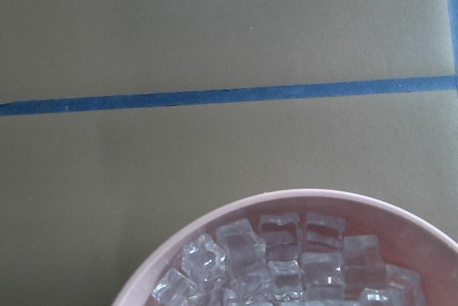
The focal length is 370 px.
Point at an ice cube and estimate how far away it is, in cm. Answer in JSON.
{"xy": [280, 230], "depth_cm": 21.7}
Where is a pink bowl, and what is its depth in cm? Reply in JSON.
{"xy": [412, 244], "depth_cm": 19.5}
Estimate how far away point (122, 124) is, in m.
0.271
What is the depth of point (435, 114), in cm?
27.1
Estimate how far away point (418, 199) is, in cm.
26.7
